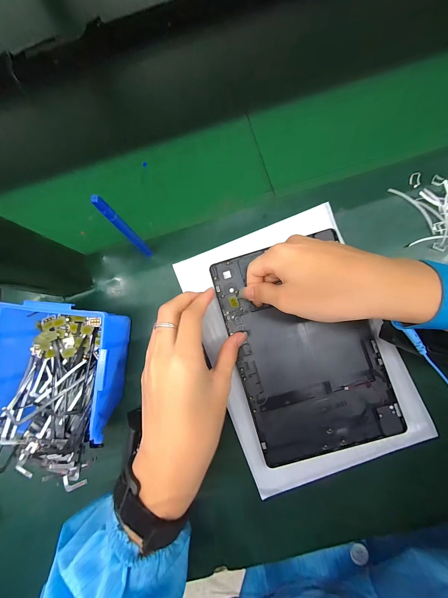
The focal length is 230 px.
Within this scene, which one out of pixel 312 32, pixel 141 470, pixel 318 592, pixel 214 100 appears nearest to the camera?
pixel 141 470

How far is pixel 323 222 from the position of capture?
27.6 cm

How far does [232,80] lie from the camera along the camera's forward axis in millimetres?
400

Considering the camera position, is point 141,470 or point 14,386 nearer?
point 141,470

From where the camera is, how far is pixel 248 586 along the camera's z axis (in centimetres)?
25.2

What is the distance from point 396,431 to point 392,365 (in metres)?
0.068

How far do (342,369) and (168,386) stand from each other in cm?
19.5

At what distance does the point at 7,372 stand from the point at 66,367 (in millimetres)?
56

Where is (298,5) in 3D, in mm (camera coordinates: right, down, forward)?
(105, -411, 326)

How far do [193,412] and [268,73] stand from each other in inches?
19.95

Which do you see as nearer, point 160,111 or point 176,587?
point 176,587

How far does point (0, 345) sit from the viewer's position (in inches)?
9.49

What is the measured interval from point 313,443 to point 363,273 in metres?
0.196

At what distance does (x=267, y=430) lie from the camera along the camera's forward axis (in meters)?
0.260

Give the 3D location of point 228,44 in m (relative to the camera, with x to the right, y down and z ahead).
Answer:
(0.007, -0.406, 0.371)

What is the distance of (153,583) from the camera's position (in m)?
0.180

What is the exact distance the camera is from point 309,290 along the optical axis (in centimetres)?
19.1

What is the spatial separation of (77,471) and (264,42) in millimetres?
610

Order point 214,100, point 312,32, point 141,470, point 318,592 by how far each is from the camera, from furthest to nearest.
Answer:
point 214,100 → point 312,32 → point 318,592 → point 141,470

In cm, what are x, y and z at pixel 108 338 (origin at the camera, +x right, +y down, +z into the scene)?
(-11.5, 3.9, 23.1)

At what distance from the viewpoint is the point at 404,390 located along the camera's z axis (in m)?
0.252

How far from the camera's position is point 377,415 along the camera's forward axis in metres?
0.253

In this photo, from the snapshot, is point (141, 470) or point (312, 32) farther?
point (312, 32)
